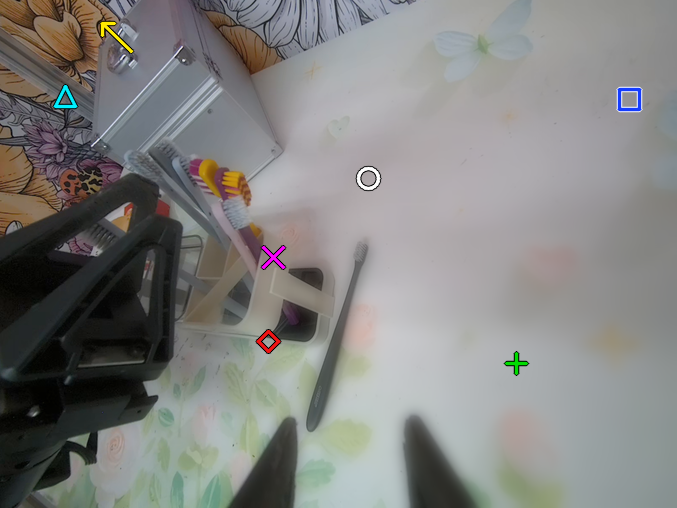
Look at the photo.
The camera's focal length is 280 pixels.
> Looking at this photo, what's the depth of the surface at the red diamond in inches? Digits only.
13.3
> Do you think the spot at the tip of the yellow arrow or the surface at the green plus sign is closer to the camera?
surface at the green plus sign
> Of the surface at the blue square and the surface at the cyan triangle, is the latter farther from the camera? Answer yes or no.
yes
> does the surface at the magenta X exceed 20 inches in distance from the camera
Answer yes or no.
no
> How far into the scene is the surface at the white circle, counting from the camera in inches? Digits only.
13.7
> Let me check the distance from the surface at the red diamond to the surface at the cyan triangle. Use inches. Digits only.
28.8
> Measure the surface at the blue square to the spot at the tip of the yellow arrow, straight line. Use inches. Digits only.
30.4
